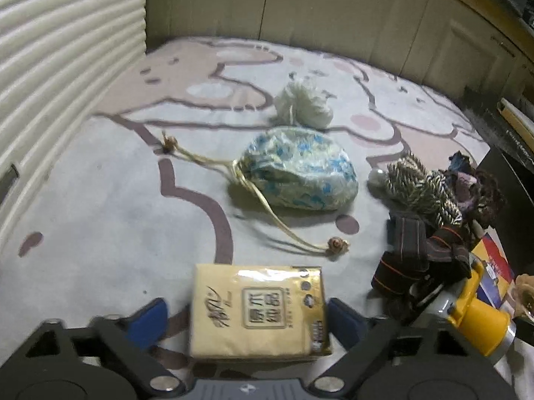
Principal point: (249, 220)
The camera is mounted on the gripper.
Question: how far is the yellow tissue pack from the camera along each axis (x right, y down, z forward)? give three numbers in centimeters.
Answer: (0.2, 3.5, 12.4)

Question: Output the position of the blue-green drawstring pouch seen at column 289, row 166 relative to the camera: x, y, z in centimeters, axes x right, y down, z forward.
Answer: (3.3, -5.3, 20.4)

